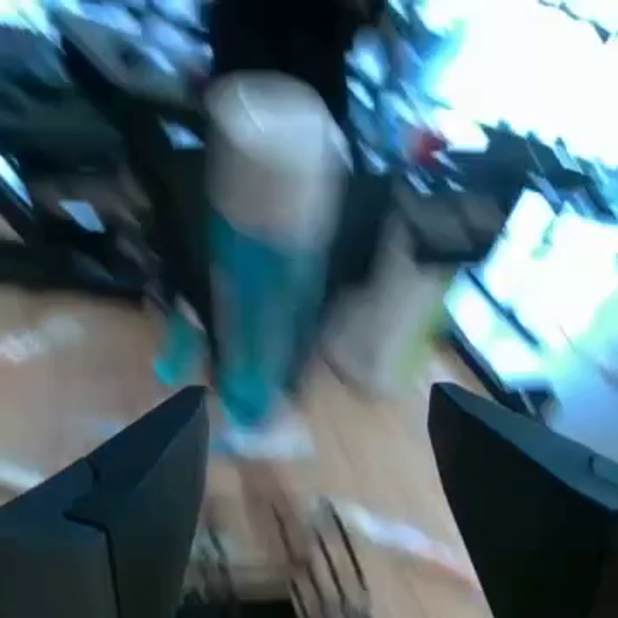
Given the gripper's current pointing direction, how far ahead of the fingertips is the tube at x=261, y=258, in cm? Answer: 1.8 cm more.
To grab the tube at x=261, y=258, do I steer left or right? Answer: Should be left.
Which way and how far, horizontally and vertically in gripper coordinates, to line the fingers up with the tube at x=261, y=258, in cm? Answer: Move 1.3 cm left and 2.4 cm up.
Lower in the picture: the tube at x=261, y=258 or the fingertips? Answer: The fingertips are lower in the picture.
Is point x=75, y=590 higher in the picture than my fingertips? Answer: No.
